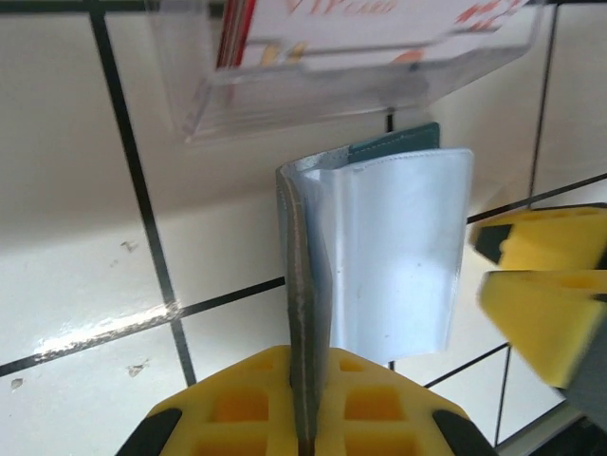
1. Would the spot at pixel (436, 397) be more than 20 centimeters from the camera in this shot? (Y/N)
N
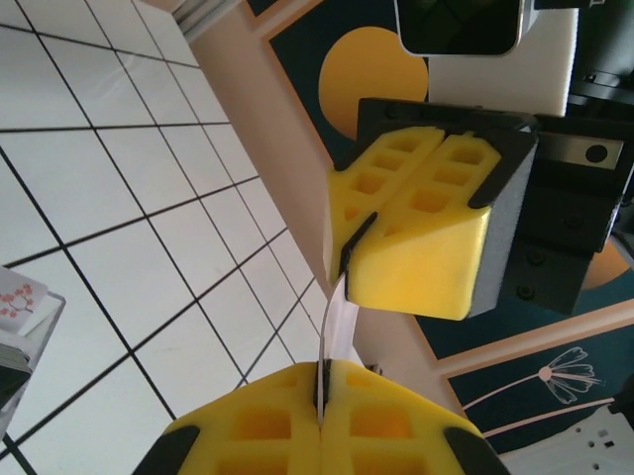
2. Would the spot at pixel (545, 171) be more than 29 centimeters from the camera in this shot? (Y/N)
N
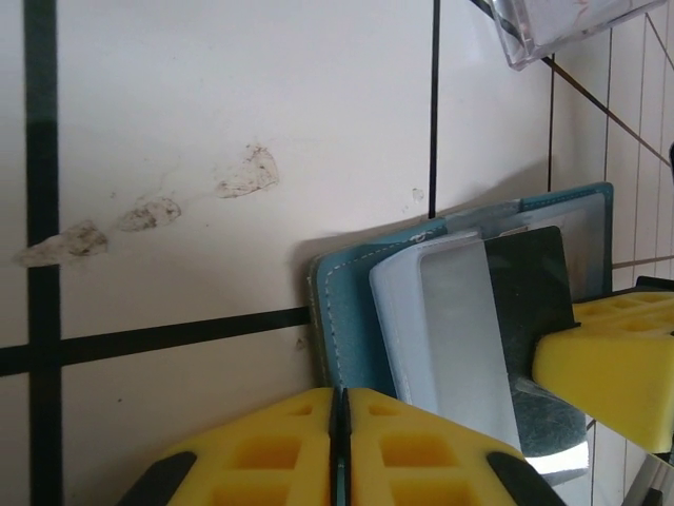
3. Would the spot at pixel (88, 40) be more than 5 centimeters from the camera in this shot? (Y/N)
Y
